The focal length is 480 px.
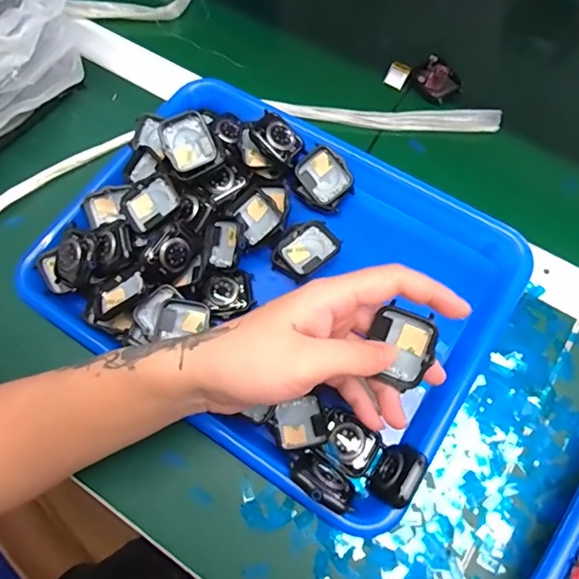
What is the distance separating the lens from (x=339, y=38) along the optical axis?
5.283 feet

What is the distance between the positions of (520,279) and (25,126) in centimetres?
44.8

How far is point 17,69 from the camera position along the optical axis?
0.41 m

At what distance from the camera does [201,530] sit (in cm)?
33.1

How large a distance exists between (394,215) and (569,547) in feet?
0.84

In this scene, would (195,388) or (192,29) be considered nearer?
(195,388)

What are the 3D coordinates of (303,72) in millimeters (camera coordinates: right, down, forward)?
(48, -722, 1607)

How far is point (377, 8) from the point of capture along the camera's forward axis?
153.3cm

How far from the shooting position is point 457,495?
1.085ft

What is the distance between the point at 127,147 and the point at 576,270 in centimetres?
38.4

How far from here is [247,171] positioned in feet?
1.31

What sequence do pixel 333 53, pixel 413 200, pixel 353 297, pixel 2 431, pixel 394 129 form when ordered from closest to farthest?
pixel 353 297, pixel 2 431, pixel 413 200, pixel 394 129, pixel 333 53

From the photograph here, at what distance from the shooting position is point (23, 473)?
0.30 m

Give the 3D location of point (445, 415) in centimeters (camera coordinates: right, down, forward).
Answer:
(10.5, 8.5, 32.6)

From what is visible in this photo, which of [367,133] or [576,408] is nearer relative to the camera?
[576,408]

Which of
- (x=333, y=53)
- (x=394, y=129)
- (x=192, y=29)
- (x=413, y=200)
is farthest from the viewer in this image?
(x=333, y=53)

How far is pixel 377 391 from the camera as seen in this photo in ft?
0.95

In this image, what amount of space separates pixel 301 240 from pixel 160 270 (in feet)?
0.37

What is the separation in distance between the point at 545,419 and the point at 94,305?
338 mm

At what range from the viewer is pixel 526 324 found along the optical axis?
1.217 ft

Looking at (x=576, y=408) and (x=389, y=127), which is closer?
(x=576, y=408)

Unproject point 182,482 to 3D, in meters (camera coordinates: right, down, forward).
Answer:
(-0.075, 0.136, 0.339)

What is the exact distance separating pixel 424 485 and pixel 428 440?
0.04 meters
